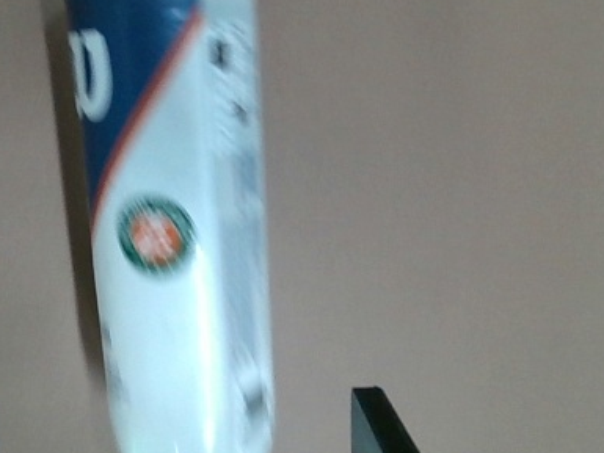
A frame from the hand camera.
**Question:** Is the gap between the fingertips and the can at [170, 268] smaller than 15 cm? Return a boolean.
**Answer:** true

